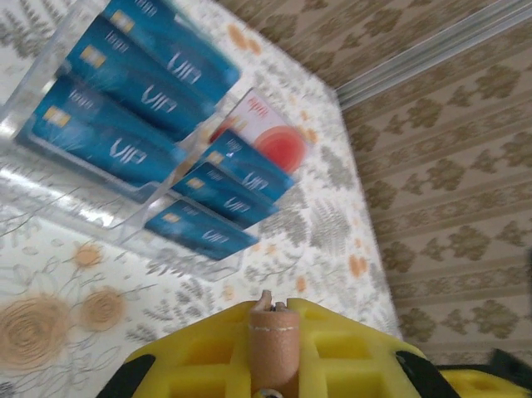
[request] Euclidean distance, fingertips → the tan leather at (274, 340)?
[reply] 1.4in
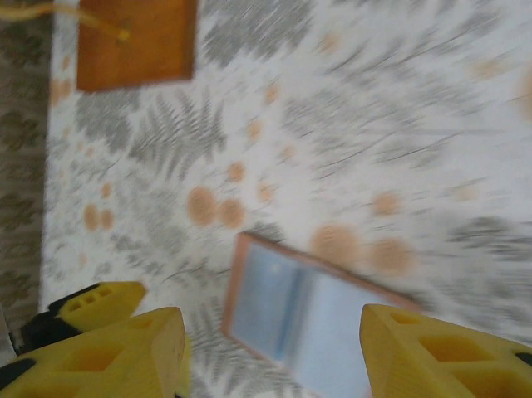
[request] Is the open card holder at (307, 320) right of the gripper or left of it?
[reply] right
